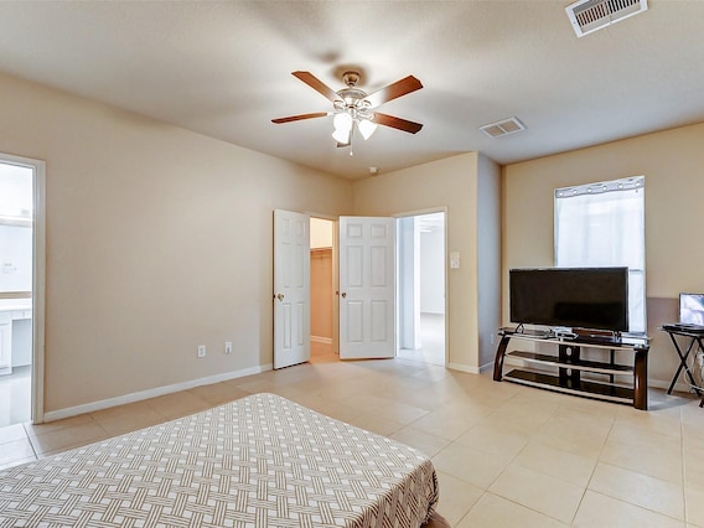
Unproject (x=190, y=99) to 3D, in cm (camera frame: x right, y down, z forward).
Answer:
(-141, -144, 316)

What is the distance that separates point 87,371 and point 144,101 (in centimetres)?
242

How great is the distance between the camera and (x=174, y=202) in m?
3.76

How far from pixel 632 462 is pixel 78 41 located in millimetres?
4545

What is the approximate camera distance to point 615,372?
346 cm

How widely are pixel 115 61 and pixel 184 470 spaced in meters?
2.78

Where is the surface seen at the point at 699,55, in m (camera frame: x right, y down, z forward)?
(2.39, -1.44, 2.49)

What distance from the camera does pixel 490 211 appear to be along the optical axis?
15.6 ft

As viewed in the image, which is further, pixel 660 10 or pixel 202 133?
pixel 202 133

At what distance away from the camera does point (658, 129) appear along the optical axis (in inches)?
148

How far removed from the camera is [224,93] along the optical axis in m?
3.04

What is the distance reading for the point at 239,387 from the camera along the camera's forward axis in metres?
3.87

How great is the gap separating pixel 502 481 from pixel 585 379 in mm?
2652

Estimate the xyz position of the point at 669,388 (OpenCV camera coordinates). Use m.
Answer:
(3.14, 1.23, 3.57)

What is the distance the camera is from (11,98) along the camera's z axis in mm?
2812

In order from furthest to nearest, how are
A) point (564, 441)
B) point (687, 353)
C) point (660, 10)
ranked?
1. point (687, 353)
2. point (564, 441)
3. point (660, 10)

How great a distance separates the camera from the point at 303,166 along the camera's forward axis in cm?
506

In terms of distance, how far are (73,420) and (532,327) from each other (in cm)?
490

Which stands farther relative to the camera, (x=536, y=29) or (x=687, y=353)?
(x=687, y=353)

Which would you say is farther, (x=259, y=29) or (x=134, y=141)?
(x=134, y=141)

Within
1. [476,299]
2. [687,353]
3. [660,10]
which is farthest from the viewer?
[476,299]

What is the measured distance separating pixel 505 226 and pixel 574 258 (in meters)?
0.97

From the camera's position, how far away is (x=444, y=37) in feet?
7.62
